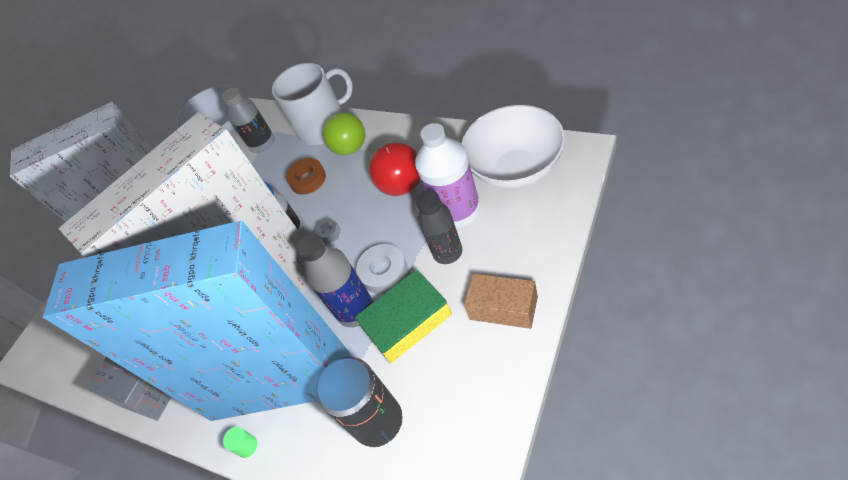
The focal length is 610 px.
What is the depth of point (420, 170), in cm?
79.6
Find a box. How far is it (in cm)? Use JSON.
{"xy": [501, 300], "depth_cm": 74.6}
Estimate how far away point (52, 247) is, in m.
2.314
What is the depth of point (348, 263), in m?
0.753
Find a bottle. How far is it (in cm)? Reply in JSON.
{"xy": [248, 121], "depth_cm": 101.1}
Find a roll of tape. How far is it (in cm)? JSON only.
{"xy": [376, 259], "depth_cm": 86.1}
